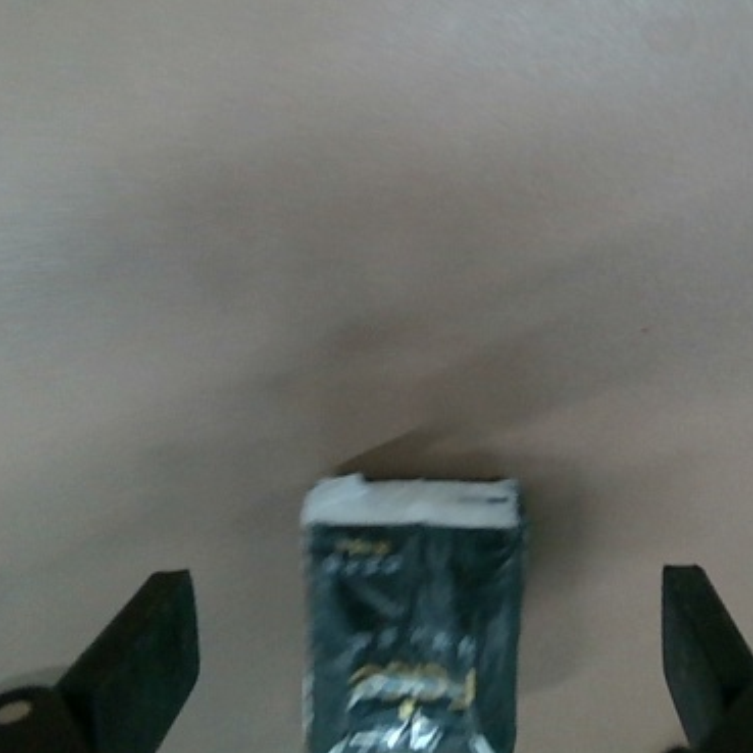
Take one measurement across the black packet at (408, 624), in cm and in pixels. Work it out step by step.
Real size ≈ 5.2 cm
Endpoints: (312, 625), (520, 623)
Size in the image = √((520 − 312)² + (625 − 623)²) = 208 px
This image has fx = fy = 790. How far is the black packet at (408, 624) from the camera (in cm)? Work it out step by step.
Distance from the camera = focal length × real size ÷ size in the image = 790 × 5.2 ÷ 208 = 19.8 cm
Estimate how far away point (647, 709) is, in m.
0.233
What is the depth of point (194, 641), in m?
0.148
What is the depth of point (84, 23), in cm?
17.8
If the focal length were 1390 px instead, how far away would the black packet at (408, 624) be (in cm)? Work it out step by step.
Distance from the camera = focal length × real size ÷ size in the image = 1390 × 5.2 ÷ 208 = 34.8 cm
